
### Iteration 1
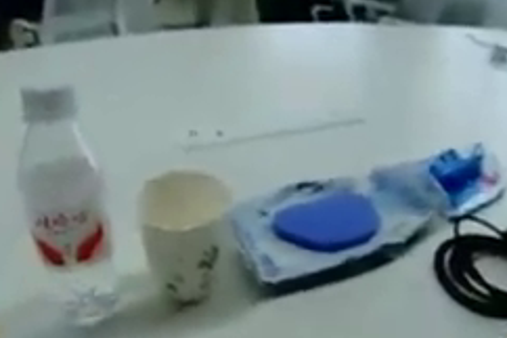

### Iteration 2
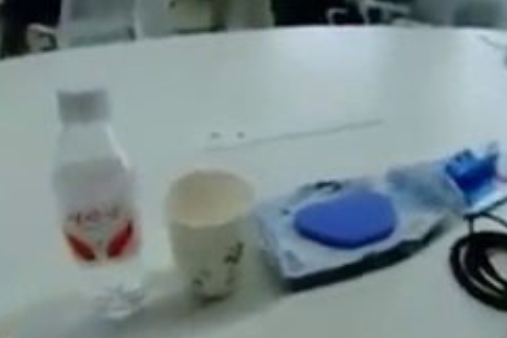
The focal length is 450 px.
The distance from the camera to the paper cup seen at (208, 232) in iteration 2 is 29.7 centimetres.
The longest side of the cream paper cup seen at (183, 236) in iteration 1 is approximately 10.1 centimetres.
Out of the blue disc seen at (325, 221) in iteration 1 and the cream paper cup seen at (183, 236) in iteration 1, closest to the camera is the cream paper cup.
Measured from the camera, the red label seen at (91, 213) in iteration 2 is 26.0 centimetres away.
